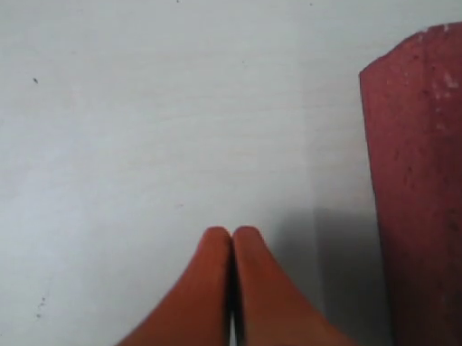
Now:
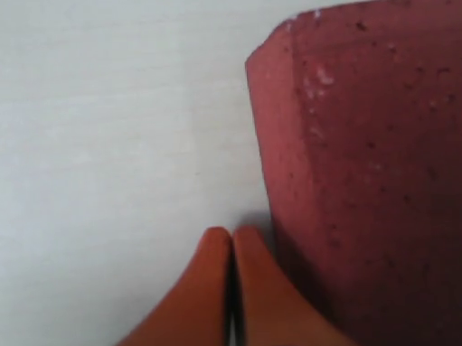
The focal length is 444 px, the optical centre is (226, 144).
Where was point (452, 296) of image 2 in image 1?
out of view
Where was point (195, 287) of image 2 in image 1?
on the gripper
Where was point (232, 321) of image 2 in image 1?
on the gripper
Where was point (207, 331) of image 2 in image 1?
on the gripper
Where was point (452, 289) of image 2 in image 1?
out of view
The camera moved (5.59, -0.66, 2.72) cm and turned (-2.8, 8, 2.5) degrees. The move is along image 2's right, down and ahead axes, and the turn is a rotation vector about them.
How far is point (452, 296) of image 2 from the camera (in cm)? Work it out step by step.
Match in image 1: out of view, so can't triangulate
Depth by eye ~ 9.2 cm
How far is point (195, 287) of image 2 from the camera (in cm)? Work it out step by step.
Match in image 1: it moves with the camera, so can't triangulate
Depth by eye ~ 8.5 cm
